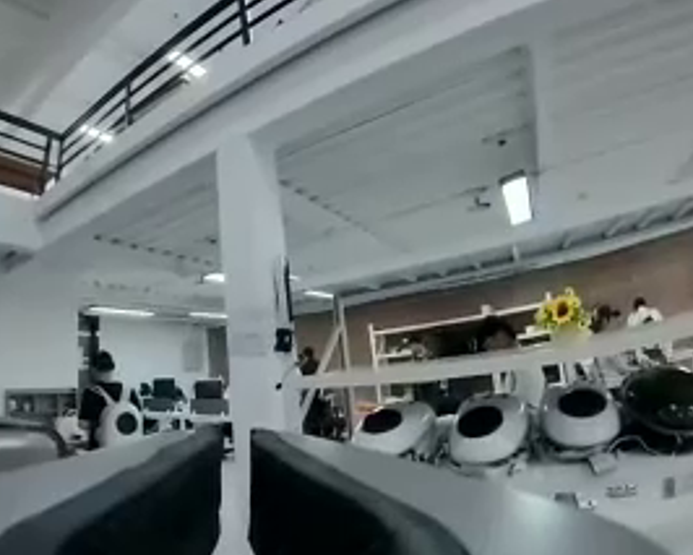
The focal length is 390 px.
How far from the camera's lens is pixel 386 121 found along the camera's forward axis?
2349 mm

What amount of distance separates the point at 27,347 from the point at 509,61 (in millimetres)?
5016

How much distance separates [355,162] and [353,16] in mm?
1287

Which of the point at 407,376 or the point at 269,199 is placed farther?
the point at 269,199

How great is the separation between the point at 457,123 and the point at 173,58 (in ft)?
6.918

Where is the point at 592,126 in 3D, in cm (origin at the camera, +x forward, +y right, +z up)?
(277.6, 192.9, 108.1)

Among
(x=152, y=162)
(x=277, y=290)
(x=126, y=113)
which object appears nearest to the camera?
(x=277, y=290)

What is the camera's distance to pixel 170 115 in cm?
195.7

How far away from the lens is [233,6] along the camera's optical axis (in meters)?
2.286

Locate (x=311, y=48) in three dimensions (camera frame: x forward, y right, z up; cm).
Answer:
(167.2, -12.8, 107.8)

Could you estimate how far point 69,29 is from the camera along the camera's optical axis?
340.5cm

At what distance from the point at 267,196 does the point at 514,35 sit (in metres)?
1.313

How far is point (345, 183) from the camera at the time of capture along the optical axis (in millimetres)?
3062

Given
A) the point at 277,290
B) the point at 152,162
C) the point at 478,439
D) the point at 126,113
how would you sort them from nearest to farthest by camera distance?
1. the point at 478,439
2. the point at 277,290
3. the point at 152,162
4. the point at 126,113

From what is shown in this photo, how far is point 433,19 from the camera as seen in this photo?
1.441 metres

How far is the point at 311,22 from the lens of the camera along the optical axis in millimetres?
1581

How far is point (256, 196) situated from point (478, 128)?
1701 millimetres

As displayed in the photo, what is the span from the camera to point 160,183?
2.119 meters

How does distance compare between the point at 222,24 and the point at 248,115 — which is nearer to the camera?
the point at 248,115

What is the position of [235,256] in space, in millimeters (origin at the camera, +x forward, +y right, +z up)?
(1767, -508, 92)

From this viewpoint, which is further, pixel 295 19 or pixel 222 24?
pixel 222 24

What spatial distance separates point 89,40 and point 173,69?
216.6 centimetres

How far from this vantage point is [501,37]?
4.753ft
